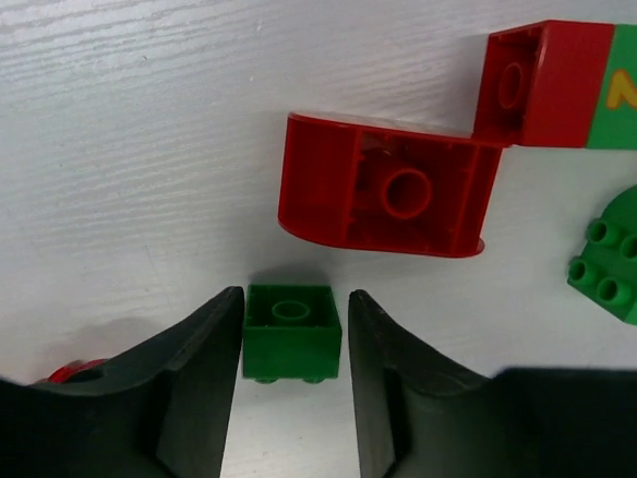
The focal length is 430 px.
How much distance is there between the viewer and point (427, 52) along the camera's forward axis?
0.444 ft

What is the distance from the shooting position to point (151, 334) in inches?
6.28

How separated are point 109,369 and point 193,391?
19 millimetres

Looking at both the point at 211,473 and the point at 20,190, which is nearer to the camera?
the point at 211,473

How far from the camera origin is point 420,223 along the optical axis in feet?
0.377

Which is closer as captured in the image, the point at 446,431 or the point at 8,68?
the point at 446,431

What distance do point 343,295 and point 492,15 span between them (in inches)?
4.11

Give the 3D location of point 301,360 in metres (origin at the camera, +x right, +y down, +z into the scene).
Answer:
(-0.005, 0.039, 0.134)

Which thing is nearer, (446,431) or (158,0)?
(446,431)

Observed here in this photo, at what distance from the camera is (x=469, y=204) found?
112 mm

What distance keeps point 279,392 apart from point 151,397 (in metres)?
0.115

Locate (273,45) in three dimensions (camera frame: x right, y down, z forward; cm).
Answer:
(-1.4, -5.9, 13.0)

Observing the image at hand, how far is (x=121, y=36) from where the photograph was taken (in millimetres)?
126

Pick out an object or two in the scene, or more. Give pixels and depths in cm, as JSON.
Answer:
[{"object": "red curved lego", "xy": [388, 189], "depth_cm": 11.4}, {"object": "small green lego", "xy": [291, 332], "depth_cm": 13.1}, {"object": "green rounded lego", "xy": [624, 259], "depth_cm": 14.1}]

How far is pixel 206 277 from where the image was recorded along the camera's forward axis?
15.4cm

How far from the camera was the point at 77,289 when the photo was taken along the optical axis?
151mm

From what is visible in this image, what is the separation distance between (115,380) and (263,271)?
0.088 meters

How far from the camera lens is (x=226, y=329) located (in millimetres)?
120
